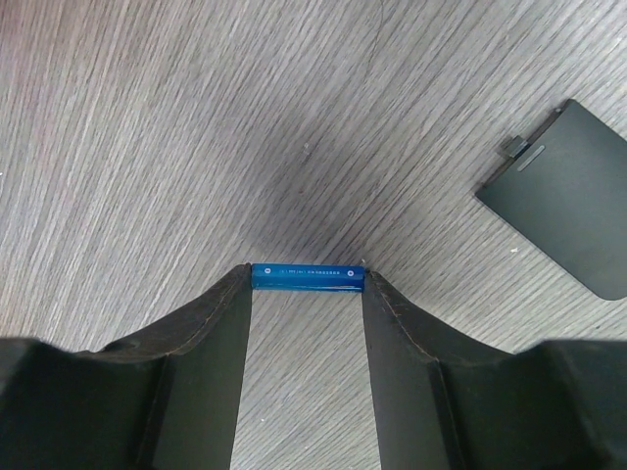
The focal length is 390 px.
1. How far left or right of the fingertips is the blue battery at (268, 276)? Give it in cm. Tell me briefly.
It's 1.4 cm to the left.
